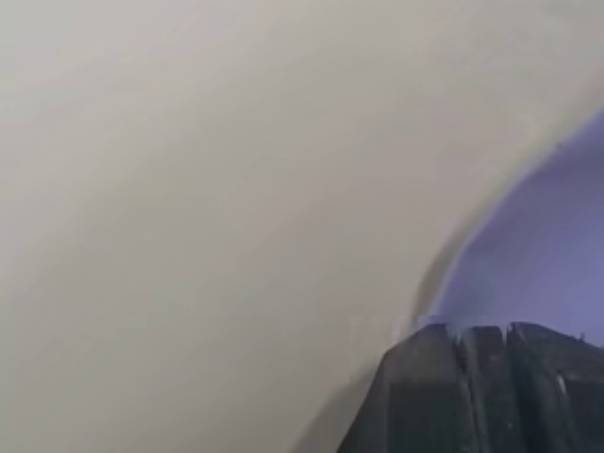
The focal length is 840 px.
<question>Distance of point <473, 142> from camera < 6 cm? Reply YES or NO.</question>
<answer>NO</answer>
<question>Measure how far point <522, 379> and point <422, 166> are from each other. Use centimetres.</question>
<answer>Approximately 4.5 cm.</answer>
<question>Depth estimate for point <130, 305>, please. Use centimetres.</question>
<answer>Its depth is about 9.6 cm.</answer>
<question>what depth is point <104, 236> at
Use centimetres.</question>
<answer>The camera is 10.0 cm from point <104, 236>.</answer>
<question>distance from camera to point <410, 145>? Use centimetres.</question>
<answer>I'd say 11.4 cm.</answer>
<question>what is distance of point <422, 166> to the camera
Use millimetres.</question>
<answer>Estimated at 113 mm.</answer>
